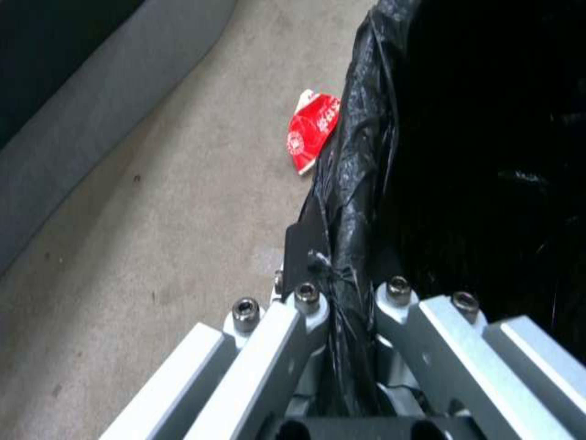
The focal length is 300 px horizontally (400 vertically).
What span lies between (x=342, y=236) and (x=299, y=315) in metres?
0.032

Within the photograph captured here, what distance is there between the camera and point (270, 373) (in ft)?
0.237

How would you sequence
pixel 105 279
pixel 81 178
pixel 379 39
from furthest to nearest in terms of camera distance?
pixel 81 178
pixel 105 279
pixel 379 39

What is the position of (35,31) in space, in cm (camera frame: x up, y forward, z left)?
(24.6, 50.6, 44.0)

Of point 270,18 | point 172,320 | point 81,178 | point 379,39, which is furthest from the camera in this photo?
point 270,18

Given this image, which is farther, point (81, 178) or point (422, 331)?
point (81, 178)

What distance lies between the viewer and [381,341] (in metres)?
0.097

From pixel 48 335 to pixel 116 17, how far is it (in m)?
0.494

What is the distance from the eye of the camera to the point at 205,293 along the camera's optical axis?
1.725 ft

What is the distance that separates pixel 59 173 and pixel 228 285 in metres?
0.472

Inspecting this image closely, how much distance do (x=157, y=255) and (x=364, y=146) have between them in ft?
1.807

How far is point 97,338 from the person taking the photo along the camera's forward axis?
0.520 meters

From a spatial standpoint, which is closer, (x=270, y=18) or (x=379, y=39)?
(x=379, y=39)

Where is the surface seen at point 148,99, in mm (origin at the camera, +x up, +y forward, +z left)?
(248, 796, 387)

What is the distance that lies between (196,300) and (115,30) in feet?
1.592

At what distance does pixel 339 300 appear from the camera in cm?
10.0

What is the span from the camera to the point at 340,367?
9.6 centimetres

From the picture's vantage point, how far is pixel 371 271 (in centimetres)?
10.7

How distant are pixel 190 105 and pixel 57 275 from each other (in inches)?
16.82

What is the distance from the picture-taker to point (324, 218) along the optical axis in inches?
4.95

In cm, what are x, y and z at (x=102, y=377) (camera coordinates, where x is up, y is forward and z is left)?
(-18.8, 48.5, 31.1)

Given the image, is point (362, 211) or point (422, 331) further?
point (362, 211)

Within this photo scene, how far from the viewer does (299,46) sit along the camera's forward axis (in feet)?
2.792
